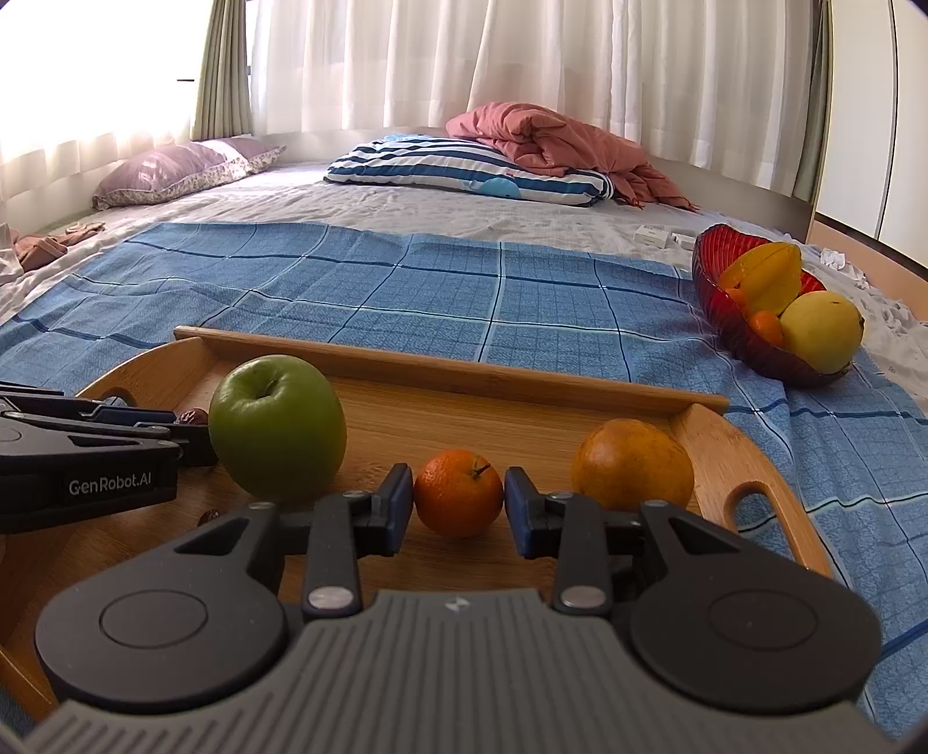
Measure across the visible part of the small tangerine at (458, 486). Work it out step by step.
Real size ≈ 3.1 cm
Edge pixels: (458, 449), (458, 538)
Size in the image = 538 - 449 = 89 px
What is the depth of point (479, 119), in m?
1.012
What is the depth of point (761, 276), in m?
0.349
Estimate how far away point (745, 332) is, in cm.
32.6
